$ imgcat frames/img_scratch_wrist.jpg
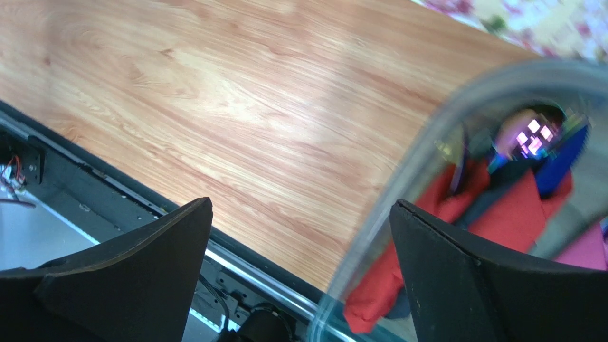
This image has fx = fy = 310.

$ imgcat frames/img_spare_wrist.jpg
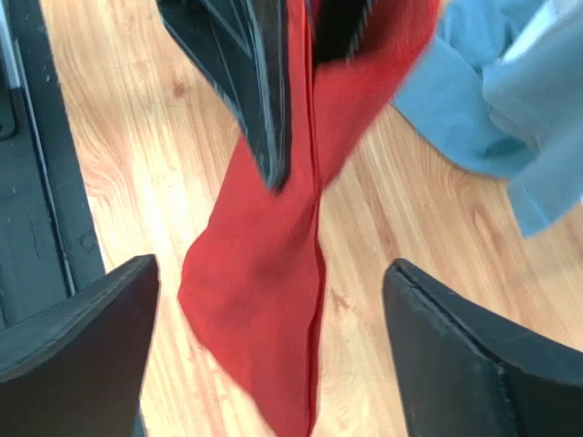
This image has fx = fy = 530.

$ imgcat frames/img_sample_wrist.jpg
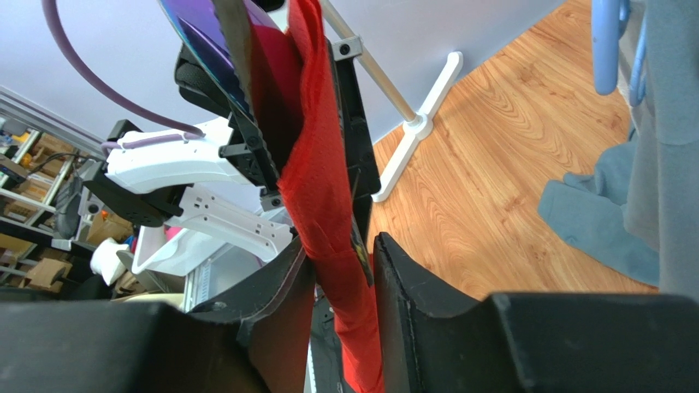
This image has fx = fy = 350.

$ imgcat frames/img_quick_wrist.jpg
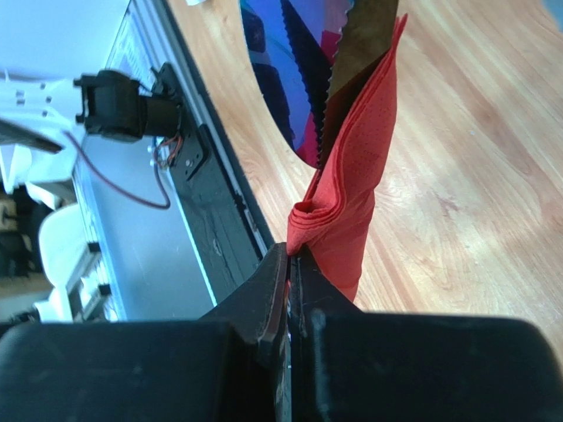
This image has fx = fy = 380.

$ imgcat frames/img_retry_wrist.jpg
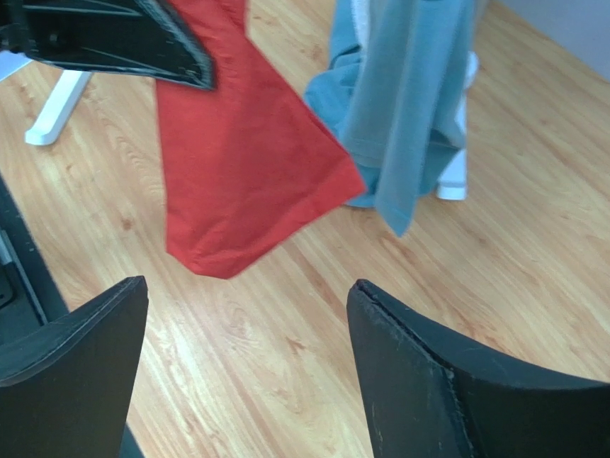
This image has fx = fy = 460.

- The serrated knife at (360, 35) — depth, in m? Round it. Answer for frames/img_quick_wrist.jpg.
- 0.11 m
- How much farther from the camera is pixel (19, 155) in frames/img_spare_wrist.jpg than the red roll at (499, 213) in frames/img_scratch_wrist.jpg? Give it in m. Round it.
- 0.26 m
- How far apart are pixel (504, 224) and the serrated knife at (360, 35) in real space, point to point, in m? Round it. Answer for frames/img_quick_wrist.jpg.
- 0.23 m
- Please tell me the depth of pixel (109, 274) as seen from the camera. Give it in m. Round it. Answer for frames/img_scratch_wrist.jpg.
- 0.07 m
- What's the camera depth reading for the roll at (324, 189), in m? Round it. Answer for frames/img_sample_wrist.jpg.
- 0.11 m
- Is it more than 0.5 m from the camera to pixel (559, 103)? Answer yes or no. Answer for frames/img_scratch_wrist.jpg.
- no
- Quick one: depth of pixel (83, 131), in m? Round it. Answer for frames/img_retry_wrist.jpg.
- 0.62 m
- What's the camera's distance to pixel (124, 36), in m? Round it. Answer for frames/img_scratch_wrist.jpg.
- 0.42 m
